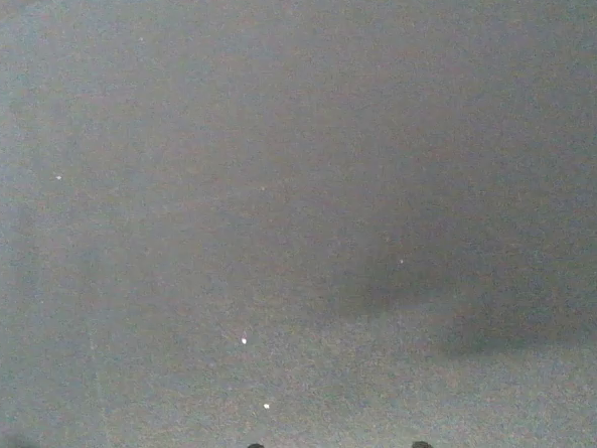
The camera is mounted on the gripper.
> distance camera the spot at (x=254, y=307)
(A) 16.3 centimeters
(B) 9.4 centimeters
(A) 16.3 centimeters
> In this photo, does the spot at (x=102, y=109) lie less than 48 centimeters from the point the shot was taken from?
(A) No
(B) Yes
(B) Yes
> Give me the difference in range between the spot at (x=202, y=388) and the spot at (x=523, y=252), the first being farther.
(A) 5.1 centimeters
(B) 2.7 centimeters
(C) 9.7 centimeters
(D) 18.4 centimeters
(B) 2.7 centimeters
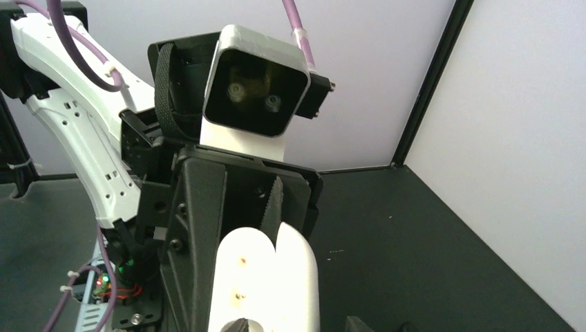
> distance camera the spot at (x=362, y=44)
(A) 46.5 centimeters
(B) 73.2 centimeters
(C) 115.2 centimeters
(B) 73.2 centimeters
> In this photo, does the spot at (x=443, y=269) lie less than 100 centimeters from the point the shot was taken from?
(A) Yes
(B) No
(A) Yes
> Give me the difference in range between the spot at (x=345, y=40) and the spot at (x=138, y=189), the first being farther.
(A) 11.1 centimeters
(B) 17.6 centimeters
(C) 27.9 centimeters
(D) 7.0 centimeters
(C) 27.9 centimeters
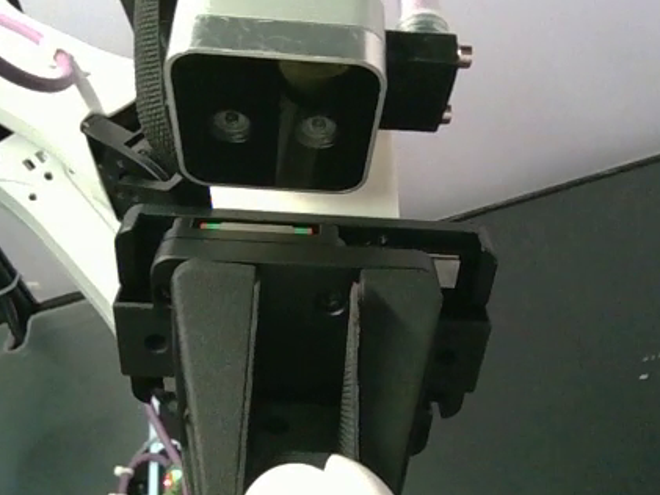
> distance camera the spot at (x=657, y=151)
(A) 21.0 centimeters
(B) 87.0 centimeters
(C) 42.8 centimeters
(D) 176.9 centimeters
(B) 87.0 centimeters
> In this photo, does the spot at (x=406, y=281) lie less than 24 centimeters from the point the shot was taken from?
(A) Yes
(B) No
(A) Yes
> Give me the difference in range between the spot at (x=38, y=260) and the spot at (x=239, y=350), the first being farther.
(A) 300.0 centimeters
(B) 65.1 centimeters
(C) 180.3 centimeters
(D) 108.3 centimeters
(B) 65.1 centimeters
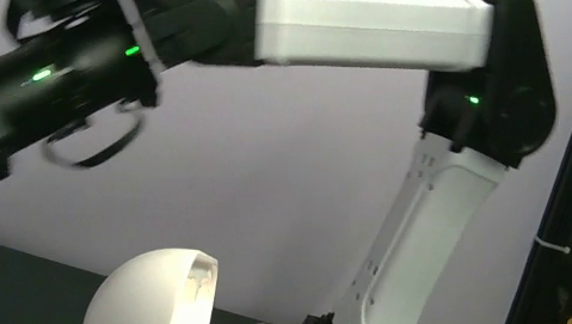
> distance camera the spot at (x=214, y=201)
(A) 151.3 centimeters
(B) 77.2 centimeters
(B) 77.2 centimeters
> In this photo, does the spot at (x=411, y=37) lie less than 20 centimeters from the point the shot was taken from?
(A) No
(B) Yes
(A) No
